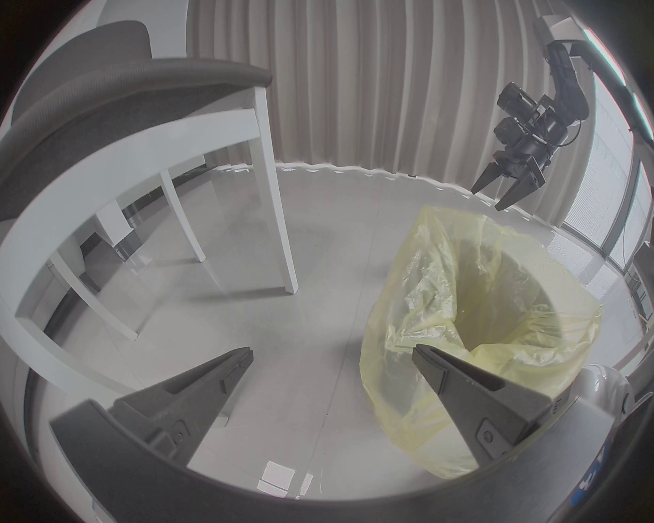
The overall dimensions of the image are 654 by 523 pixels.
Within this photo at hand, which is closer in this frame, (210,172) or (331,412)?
(331,412)

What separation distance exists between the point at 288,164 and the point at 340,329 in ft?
4.51

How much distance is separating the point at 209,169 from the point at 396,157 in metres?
1.85

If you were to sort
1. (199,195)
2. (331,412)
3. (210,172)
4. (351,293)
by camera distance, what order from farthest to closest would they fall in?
(210,172), (199,195), (351,293), (331,412)

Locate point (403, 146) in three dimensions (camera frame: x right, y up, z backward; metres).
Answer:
(0.521, 0.769, -0.994)

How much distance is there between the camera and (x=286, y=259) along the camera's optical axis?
0.37 m

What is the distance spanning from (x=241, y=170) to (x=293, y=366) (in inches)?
67.39

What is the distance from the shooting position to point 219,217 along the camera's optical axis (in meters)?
0.78

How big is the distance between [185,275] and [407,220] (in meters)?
0.90

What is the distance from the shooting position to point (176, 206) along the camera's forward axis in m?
0.40

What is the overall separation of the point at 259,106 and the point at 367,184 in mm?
972

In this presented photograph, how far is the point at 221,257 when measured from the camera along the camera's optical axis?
22.20 inches

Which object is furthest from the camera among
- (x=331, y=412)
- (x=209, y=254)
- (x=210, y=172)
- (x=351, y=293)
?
(x=210, y=172)

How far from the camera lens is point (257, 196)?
0.95m

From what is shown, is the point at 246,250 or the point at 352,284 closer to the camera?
the point at 352,284

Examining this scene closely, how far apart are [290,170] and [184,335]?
1.30m

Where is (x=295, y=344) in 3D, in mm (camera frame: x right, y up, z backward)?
(-66, -180, -359)

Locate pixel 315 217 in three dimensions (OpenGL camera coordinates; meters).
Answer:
(-0.042, 0.190, -0.747)

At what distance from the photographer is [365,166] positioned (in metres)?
1.16

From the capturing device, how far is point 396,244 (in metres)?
0.62

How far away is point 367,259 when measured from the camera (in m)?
0.56

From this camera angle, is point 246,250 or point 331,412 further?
point 246,250

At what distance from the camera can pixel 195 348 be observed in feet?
1.08
